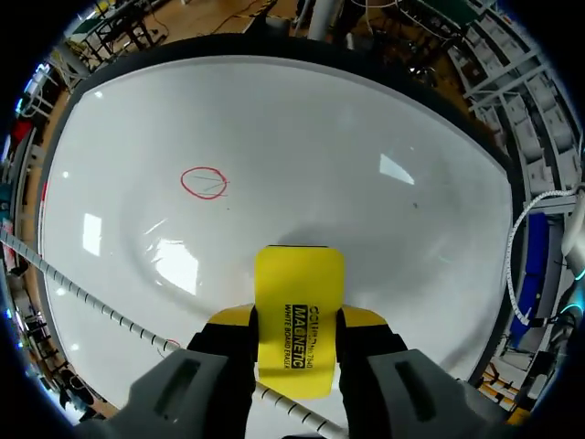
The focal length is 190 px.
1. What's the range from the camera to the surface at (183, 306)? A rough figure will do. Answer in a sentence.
The z-distance from the camera to the surface at (183, 306) is 13 centimetres.
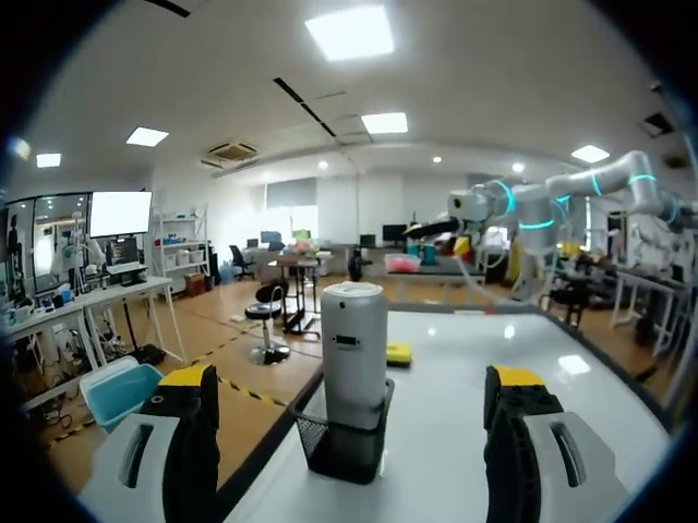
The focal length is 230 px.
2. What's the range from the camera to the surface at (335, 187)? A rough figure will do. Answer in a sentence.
The z-distance from the camera to the surface at (335, 187) is 503 centimetres.
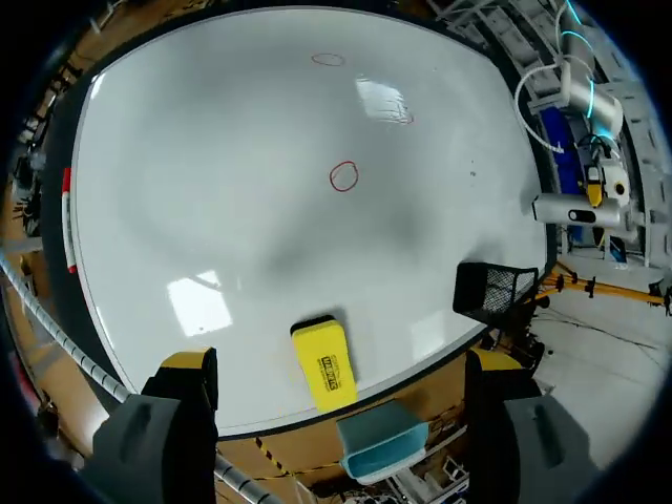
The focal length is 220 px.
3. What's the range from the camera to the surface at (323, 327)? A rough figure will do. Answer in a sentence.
The z-distance from the camera to the surface at (323, 327) is 20 centimetres.
